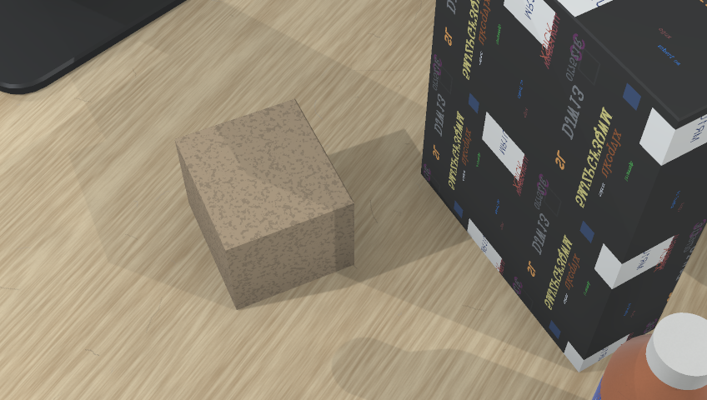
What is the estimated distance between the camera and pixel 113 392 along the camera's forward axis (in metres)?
0.548

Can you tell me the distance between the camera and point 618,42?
40.9cm

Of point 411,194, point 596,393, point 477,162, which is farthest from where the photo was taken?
point 411,194

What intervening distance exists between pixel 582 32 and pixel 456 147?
0.547ft

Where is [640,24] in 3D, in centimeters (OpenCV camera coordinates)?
(11.9, -7.3, 41.5)

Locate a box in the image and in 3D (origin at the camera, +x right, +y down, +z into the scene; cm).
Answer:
(268, 202), at (-4.7, 0.2, 54.6)

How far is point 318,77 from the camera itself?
688mm

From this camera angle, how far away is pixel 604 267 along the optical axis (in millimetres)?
481

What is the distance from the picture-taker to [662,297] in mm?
536

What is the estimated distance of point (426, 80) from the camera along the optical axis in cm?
68.7

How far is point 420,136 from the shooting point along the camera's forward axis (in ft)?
2.156

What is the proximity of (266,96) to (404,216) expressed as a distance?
0.443 feet

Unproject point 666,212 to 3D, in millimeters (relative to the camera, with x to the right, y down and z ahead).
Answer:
(140, 5, 447)

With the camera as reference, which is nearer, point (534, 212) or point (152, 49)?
point (534, 212)

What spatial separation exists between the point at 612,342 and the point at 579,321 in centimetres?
3.2

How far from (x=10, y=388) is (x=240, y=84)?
9.95 inches

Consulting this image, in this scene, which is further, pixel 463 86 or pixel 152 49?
pixel 152 49

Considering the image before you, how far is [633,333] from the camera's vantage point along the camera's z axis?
1.824 feet
